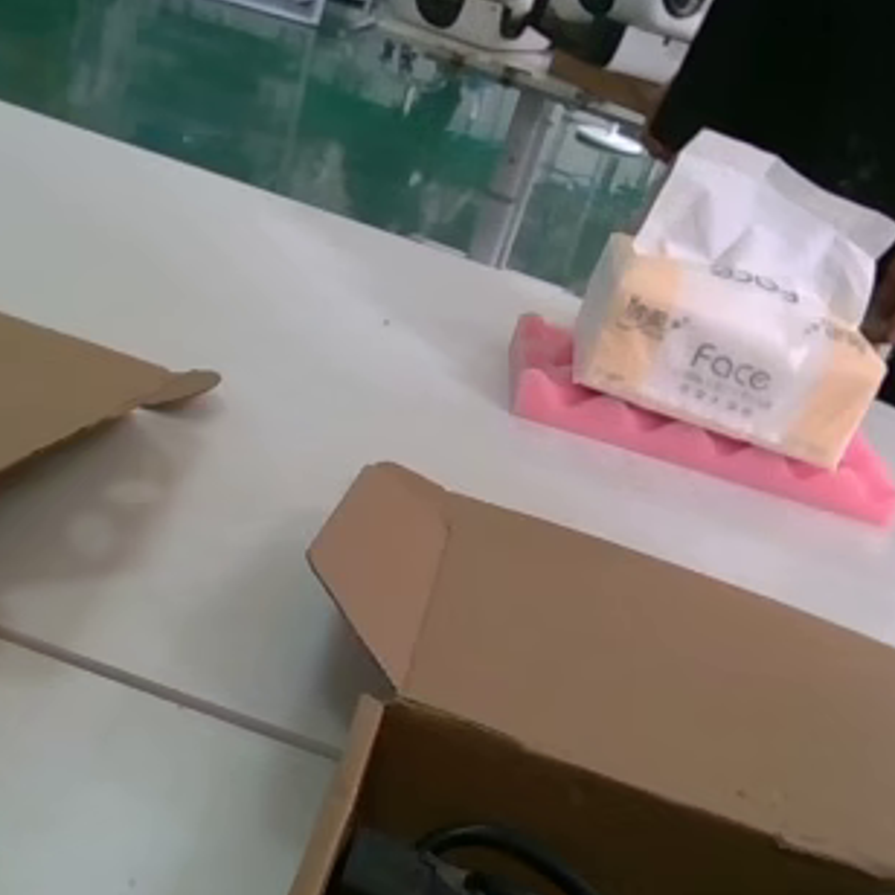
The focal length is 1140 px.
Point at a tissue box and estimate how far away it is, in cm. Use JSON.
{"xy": [736, 341], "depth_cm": 62.1}
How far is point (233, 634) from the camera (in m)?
0.418
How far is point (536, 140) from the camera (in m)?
2.224
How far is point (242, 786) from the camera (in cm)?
35.6
